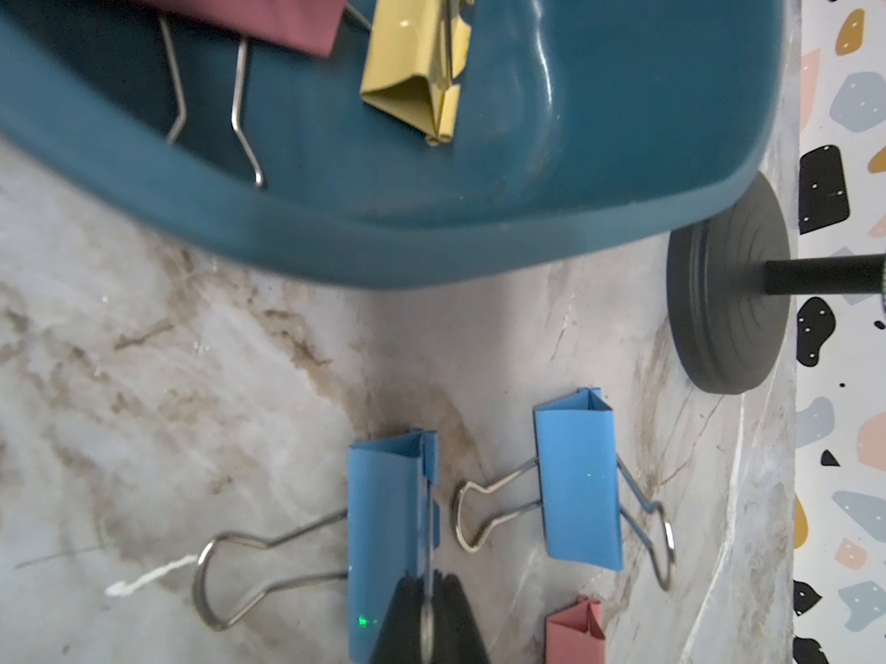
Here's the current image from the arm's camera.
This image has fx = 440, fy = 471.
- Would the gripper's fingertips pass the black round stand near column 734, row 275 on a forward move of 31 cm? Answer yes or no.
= Yes.
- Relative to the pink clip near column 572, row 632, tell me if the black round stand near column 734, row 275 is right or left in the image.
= right
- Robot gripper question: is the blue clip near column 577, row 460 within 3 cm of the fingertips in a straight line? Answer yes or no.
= No.
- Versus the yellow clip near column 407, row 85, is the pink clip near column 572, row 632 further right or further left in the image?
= right
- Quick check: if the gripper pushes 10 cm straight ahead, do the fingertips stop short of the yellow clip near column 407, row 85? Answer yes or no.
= No.
